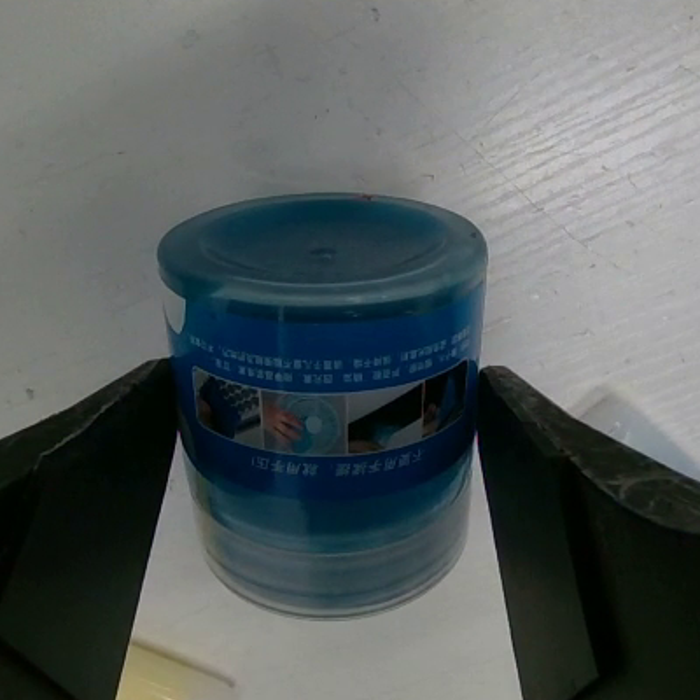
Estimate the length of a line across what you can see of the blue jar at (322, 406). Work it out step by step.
Physical size: about 5.5 cm
Edge pixels: (181, 406), (473, 406)
Size in pixels = 473 - 181 = 292 px
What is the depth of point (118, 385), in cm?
12.6
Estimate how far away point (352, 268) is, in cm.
11.8
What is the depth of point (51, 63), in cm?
15.3
